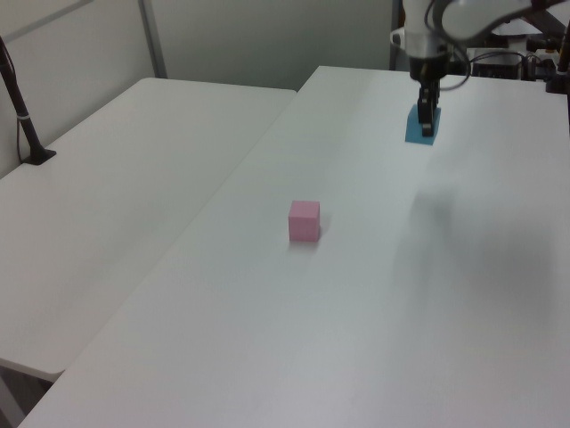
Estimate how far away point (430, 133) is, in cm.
113.9
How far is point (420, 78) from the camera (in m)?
1.071
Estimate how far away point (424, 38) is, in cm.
101.1
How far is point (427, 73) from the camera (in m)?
1.060
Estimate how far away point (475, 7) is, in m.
0.862
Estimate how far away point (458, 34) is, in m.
0.892
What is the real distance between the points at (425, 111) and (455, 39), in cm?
20.3
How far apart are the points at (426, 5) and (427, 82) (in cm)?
15.3
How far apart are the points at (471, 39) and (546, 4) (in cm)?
11.7
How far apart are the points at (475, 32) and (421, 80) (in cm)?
19.7
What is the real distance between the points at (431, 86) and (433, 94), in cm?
2.1
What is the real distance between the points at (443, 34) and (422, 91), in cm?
18.6
